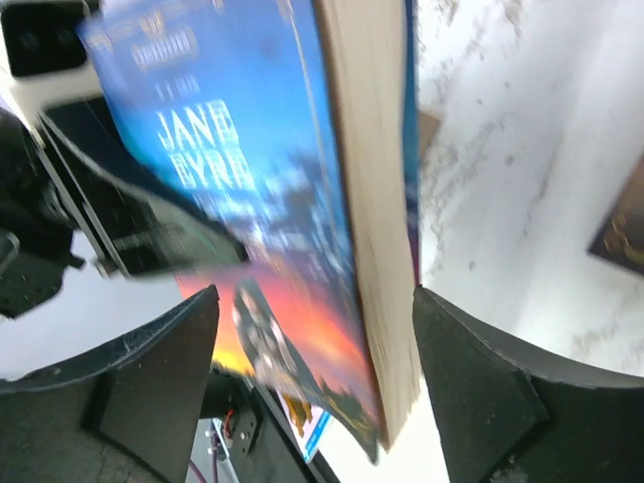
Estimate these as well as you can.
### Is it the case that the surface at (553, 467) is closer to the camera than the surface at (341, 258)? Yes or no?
yes

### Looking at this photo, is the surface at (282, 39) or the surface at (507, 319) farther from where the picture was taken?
the surface at (507, 319)

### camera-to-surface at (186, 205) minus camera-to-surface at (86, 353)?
0.103 m

